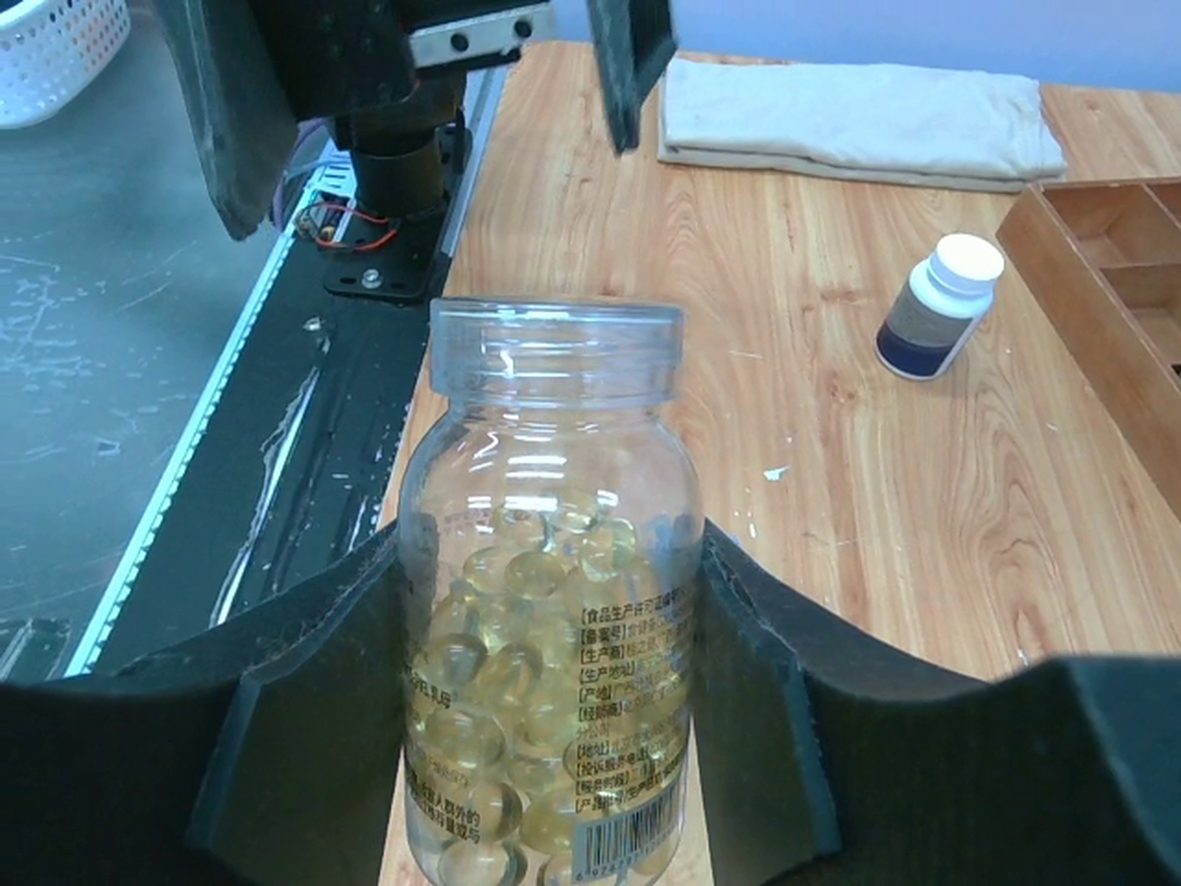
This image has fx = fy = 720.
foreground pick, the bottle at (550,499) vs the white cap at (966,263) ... bottle
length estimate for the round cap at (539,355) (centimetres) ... 3.6
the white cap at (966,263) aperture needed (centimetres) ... 3.8
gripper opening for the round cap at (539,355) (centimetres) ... 1.4
